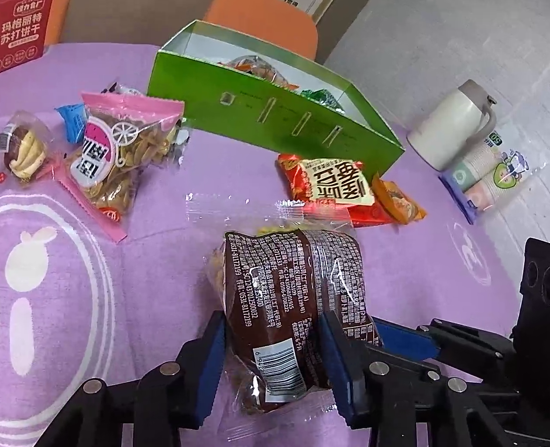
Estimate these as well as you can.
camera proximity the surface at (139,283) vs the surface at (407,385) ... the surface at (407,385)
camera proximity the surface at (147,184) vs the surface at (122,345) ... the surface at (122,345)
camera proximity the surface at (208,403) vs the surface at (433,84) ... the surface at (208,403)
distance between the surface at (208,403) and the surface at (139,283) ... 84 millimeters
depth to the surface at (311,330) ... 108 millimeters
the surface at (407,385) to the surface at (433,84) straight line ... 874 millimeters
the surface at (122,345) → the surface at (147,184) length ... 111 millimeters
